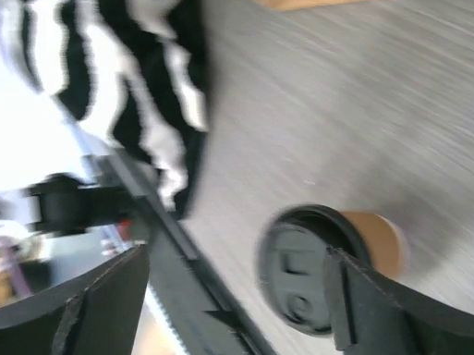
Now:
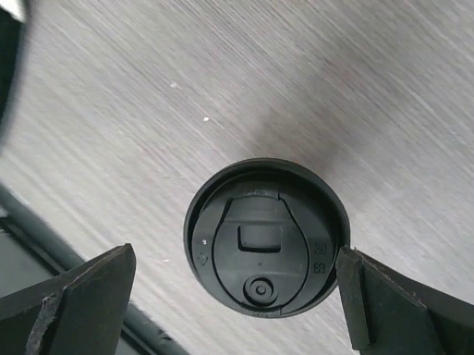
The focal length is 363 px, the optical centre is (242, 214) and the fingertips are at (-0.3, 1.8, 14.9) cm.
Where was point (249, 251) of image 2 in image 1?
[290, 273]
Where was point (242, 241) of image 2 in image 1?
[288, 266]
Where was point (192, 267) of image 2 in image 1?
[260, 287]
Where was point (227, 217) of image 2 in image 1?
[275, 246]
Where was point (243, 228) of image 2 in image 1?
[289, 256]
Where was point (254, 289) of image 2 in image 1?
[297, 306]
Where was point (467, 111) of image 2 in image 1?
out of view
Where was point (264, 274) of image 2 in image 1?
[301, 293]
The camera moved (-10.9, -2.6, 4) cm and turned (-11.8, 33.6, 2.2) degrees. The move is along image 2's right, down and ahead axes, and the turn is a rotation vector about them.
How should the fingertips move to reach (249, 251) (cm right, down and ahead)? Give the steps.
Same point in image 1: (290, 273)
Lens distortion: small
With the camera's turn undone = (290, 273) rotated by (11.8, -33.6, -2.2) degrees = (65, 200)
Disparity in x = 65 - 249 = -184 px
Pixels from centre = 65 - 242 = -177 px
Depth = (focal length × move right - pixels from centre × move ahead) / disparity = (363 × (-10.9) - (-177) × 4) / (-184) = (-3956.7 - (-708)) / (-184) = -3248.7 / (-184) = 17.7 cm
Right of the camera = (x - centre x) × depth / focal length = (249 - 242) × 17.7 / 363 = 0.3 cm
Down from the camera = (y - centre y) × depth / focal length = (251 - 214) × 17.7 / 363 = 1.8 cm
Offset = (right, down, depth) - fingertips = (0.3, 1.8, 17.7) - (-0.3, 1.8, 14.9) = (0.6, 0.0, 2.8) cm
Would the fingertips close on that exact spot? no
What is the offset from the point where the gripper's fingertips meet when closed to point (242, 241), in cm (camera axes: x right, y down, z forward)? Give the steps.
Same point in image 1: (288, 266)
Lens distortion: small
With the camera's turn undone = (288, 266) rotated by (11.8, -33.6, -2.2) degrees = (62, 193)
Disparity in x = 62 - 242 = -180 px
Pixels from centre = 62 - 242 = -180 px
Depth = (focal length × move right - pixels from centre × move ahead) / disparity = (363 × (-10.9) - (-180) × 4) / (-180) = (-3956.7 - (-720)) / (-180) = -3236.7 / (-180) = 18.0 cm
Right of the camera = (x - centre x) × depth / focal length = (242 - 242) × 18.0 / 363 = 0.0 cm
Down from the camera = (y - centre y) × depth / focal length = (241 - 214) × 18.0 / 363 = 1.3 cm
Offset = (right, down, depth) - fingertips = (0.0, 1.3, 18.0) - (-0.3, 1.8, 14.9) = (0.3, -0.5, 3.1) cm
Would the fingertips close on that exact spot? no
